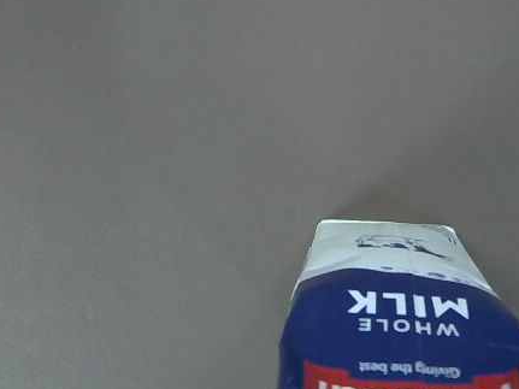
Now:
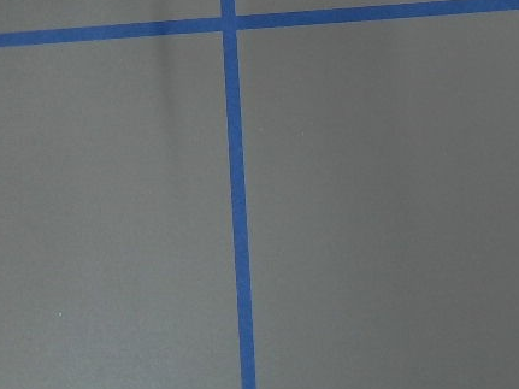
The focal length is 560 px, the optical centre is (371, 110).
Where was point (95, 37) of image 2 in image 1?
out of view
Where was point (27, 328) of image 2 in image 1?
out of view
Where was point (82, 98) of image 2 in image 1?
out of view
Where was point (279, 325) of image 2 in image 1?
out of view
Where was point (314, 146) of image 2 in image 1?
[15, 89]
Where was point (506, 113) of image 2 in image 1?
[262, 57]
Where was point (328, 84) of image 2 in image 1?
[36, 11]
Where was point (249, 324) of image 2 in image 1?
out of view
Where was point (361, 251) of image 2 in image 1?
[71, 225]
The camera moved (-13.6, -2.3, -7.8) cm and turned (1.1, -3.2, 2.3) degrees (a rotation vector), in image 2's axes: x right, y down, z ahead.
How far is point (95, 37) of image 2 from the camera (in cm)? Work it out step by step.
Match in image 1: out of view, so can't triangulate
Depth ≈ 39.8 cm
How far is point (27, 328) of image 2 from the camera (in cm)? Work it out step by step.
Match in image 1: out of view, so can't triangulate
Depth ≈ 39.5 cm
